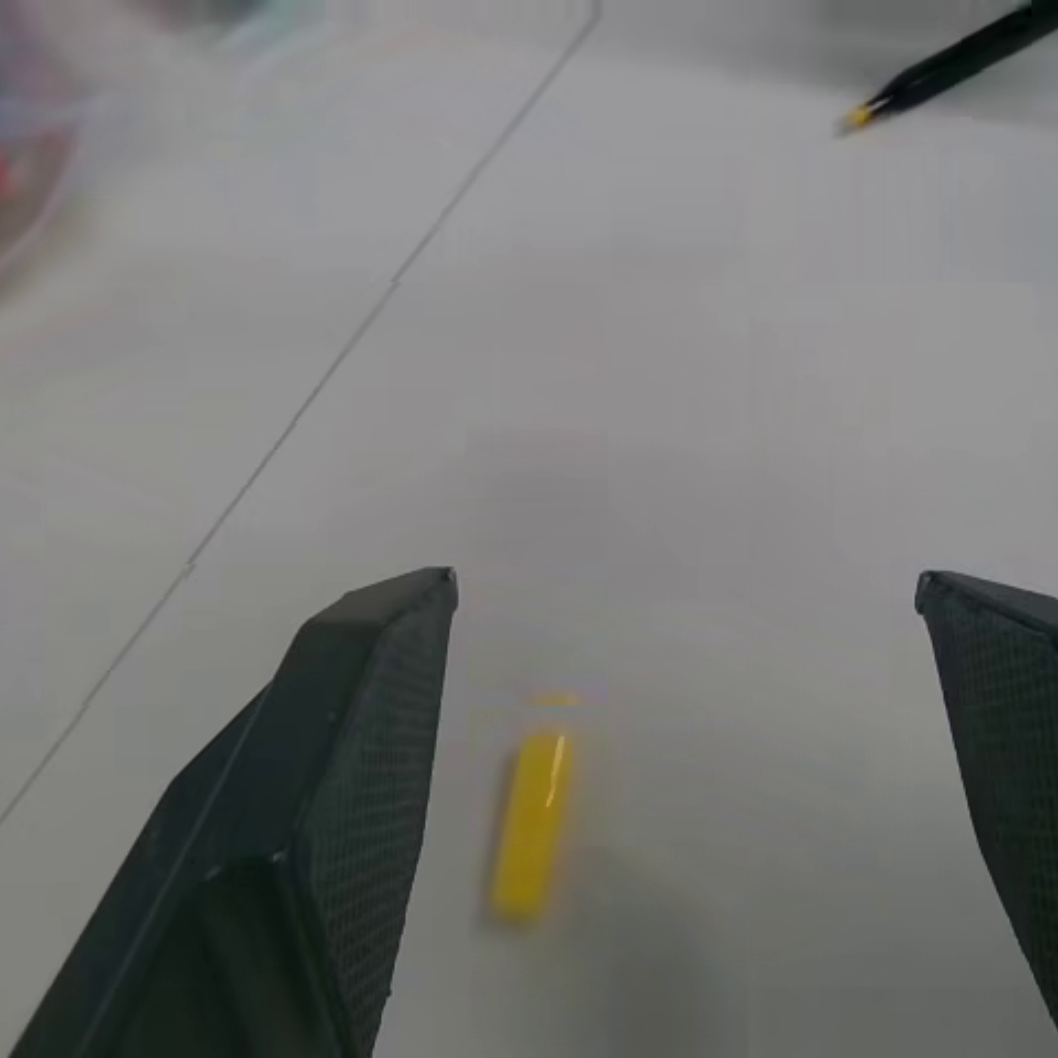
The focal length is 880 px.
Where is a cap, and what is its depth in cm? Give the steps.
Location: (532, 818)
Endpoints: (513, 922), (549, 729)
Size in the image = √((549 - 513)² + (922 - 729)²) = 196 px
Real size ≈ 3.6 cm
Depth = focal length · real size / size in the image = 880 · 3.6 / 196 = 16.2 cm
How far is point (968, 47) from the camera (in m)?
0.270
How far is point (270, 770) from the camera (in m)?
0.063
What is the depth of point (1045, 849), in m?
0.073
